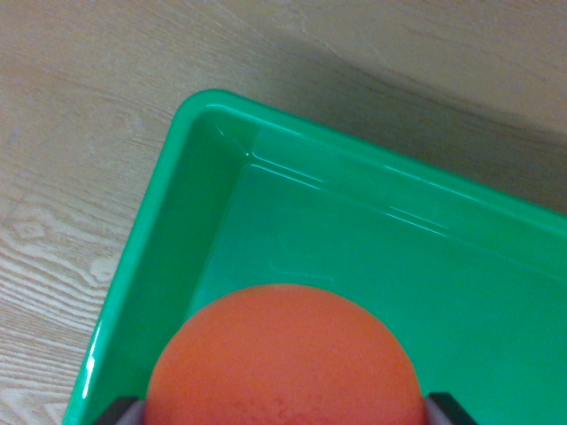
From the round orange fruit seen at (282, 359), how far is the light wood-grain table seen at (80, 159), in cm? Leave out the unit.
38.6
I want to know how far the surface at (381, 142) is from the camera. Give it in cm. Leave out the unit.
44.4
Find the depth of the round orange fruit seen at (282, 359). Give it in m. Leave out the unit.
0.123
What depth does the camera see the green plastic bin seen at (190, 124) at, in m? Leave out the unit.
0.318
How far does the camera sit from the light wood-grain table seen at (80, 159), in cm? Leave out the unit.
45.8
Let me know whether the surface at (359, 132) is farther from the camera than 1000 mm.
No.
